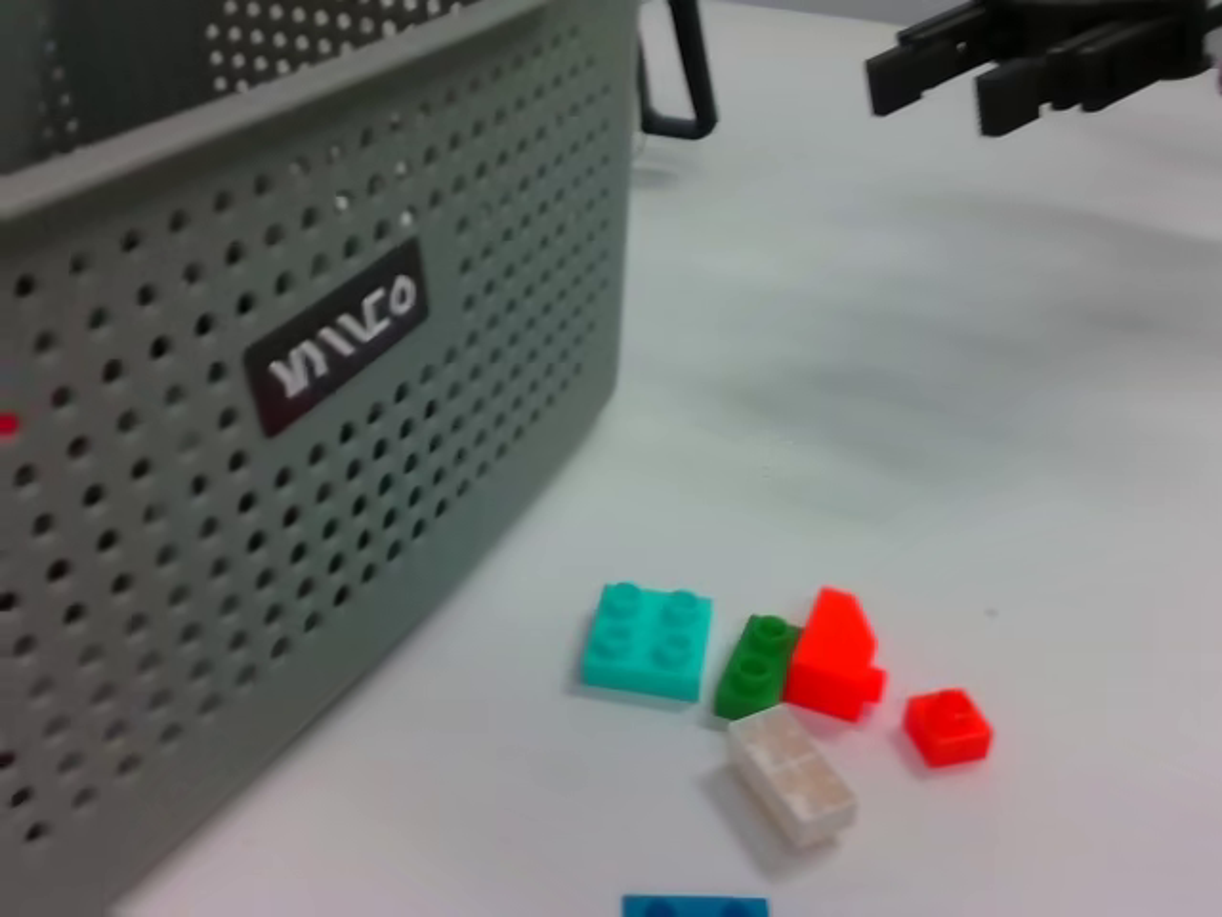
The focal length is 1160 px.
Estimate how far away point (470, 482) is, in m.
0.317
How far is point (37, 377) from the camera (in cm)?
18.9
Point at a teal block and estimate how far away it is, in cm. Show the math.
Position in the image: (646, 644)
Edge pixels: (593, 631), (706, 649)
Apparent size = sqrt((706 - 593)^2 + (649 - 631)^2) = 114 px
Actual size ≈ 3.1 cm
Depth = focal length * actual size / apparent size = 1160 * 3.1 / 114 = 31.5 cm
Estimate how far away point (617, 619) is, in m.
0.317
